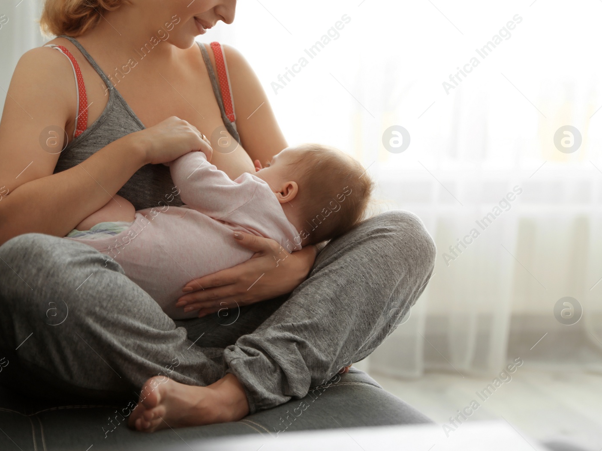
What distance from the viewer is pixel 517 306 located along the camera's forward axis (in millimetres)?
2164

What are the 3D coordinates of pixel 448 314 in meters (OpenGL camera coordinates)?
(0.58, -0.35, -2.07)

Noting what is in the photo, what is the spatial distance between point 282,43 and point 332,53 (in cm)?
18

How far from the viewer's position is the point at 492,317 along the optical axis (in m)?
2.08

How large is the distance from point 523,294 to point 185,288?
1.70 metres

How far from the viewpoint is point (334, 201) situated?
100 cm

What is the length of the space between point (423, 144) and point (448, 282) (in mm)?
541

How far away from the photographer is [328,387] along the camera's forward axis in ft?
2.97

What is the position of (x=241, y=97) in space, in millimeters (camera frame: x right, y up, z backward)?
(-135, 290, -1204)

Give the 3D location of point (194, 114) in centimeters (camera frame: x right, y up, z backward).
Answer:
(-22, 23, -110)

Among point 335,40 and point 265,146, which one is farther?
point 335,40

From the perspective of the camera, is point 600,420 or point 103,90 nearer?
point 103,90

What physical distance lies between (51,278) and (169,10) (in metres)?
0.60

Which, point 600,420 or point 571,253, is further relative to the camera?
point 571,253

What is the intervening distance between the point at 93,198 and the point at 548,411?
1606mm

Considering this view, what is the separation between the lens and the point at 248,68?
4.06ft

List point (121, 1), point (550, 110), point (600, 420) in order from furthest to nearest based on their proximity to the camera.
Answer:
1. point (550, 110)
2. point (600, 420)
3. point (121, 1)

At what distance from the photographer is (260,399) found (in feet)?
2.51

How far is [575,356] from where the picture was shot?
2144 millimetres

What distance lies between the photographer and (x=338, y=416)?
31.1 inches

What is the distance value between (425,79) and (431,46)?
12 centimetres

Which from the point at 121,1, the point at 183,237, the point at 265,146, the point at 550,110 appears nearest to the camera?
the point at 183,237

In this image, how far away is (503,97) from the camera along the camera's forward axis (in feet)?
6.53
